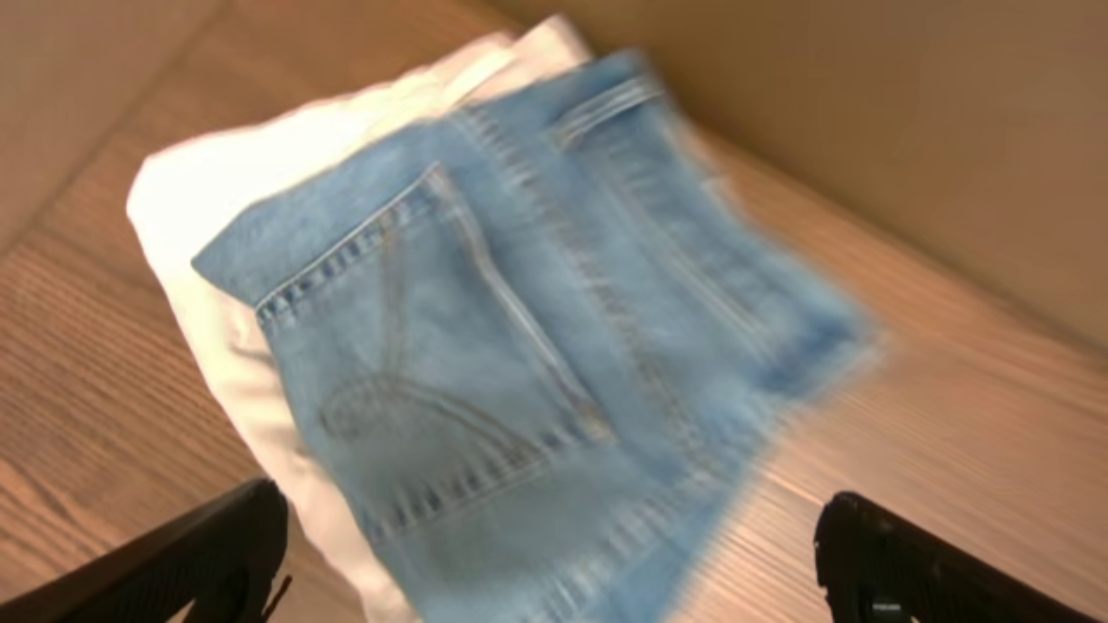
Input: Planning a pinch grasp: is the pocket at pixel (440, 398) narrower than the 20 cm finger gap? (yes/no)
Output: Yes
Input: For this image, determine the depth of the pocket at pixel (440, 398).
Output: It's about 24.5 cm away.
